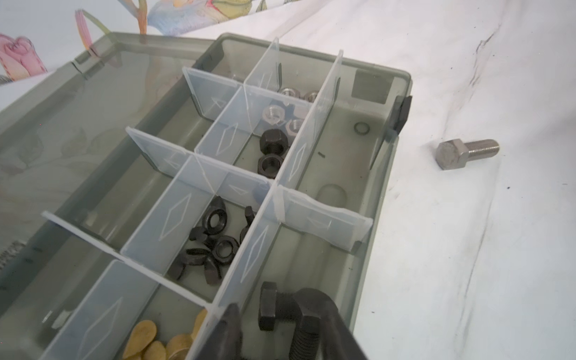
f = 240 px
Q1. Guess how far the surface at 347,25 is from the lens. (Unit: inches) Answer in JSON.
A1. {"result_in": 13.6}

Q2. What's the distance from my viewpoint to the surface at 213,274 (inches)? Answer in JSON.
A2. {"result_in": 6.6}

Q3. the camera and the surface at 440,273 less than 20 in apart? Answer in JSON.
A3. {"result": true}

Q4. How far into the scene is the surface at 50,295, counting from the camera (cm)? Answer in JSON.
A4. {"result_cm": 16.2}

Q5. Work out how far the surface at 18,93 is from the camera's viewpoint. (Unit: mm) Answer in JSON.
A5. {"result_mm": 293}

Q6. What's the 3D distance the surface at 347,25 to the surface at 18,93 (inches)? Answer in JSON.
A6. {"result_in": 17.5}

